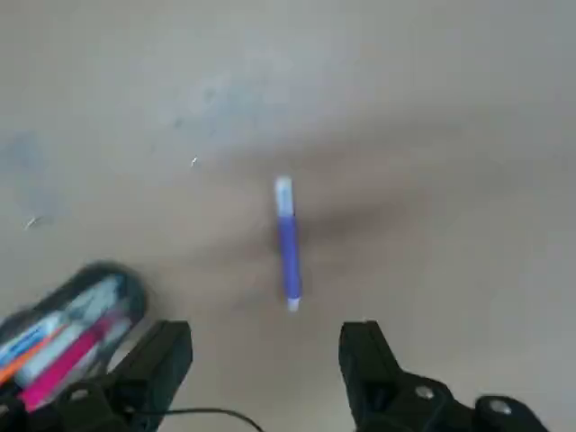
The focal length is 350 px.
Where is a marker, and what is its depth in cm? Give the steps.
Pixel: (288, 244)
Edge pixels: (282, 175), (294, 311)
Apparent span = sqrt((294 - 282)^2 + (311 - 175)^2) = 137 px
Physical span: about 14.6 cm
Depth = focal length * physical span / apparent span = 350 * 14.6 / 137 = 37.3 cm
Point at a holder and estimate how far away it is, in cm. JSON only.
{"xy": [72, 316], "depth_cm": 30.7}
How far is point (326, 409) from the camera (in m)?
0.41
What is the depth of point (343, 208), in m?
0.34
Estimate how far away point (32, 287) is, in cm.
36.7
